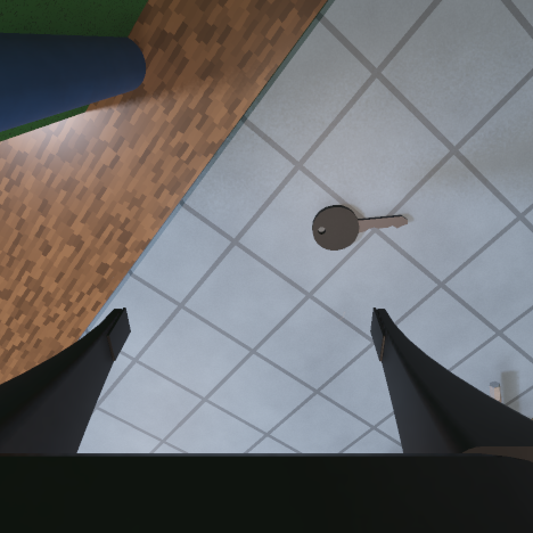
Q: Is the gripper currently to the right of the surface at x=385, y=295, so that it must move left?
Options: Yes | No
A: No
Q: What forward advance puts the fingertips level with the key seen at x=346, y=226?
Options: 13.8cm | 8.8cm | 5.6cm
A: 8.8cm
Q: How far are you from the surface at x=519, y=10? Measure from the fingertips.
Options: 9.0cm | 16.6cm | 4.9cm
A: 16.6cm
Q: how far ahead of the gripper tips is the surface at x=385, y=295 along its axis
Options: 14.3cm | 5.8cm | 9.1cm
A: 9.1cm
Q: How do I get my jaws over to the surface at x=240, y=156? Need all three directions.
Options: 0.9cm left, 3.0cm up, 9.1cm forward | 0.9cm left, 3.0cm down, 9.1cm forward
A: 0.9cm left, 3.0cm up, 9.1cm forward
